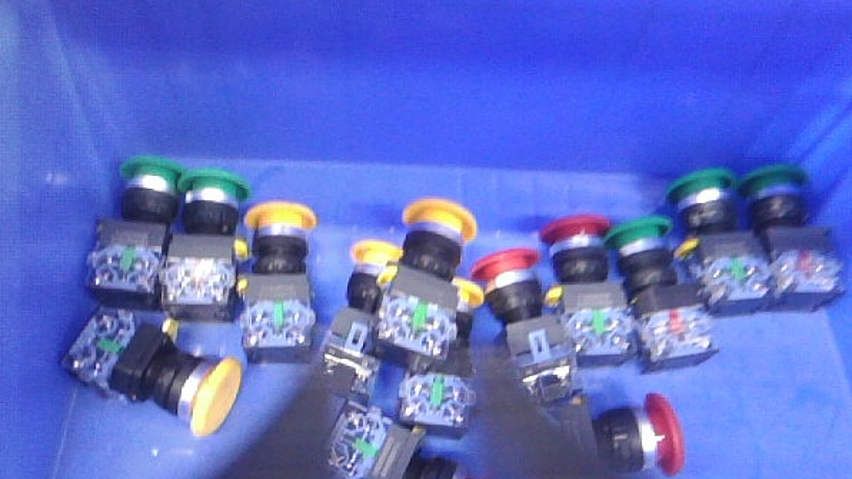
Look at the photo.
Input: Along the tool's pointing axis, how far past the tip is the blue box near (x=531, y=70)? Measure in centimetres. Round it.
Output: 26 cm
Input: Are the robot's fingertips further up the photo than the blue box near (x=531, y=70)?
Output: no
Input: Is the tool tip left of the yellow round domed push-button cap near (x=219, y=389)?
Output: no
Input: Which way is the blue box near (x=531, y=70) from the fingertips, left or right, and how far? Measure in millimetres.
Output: right: 70 mm
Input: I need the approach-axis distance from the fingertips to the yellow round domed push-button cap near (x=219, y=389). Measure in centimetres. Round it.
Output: 18 cm
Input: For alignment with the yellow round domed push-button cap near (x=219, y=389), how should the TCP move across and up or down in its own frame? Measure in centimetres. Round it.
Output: left: 8 cm, then down: 11 cm
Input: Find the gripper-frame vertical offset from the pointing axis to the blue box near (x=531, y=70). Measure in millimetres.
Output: up: 23 mm
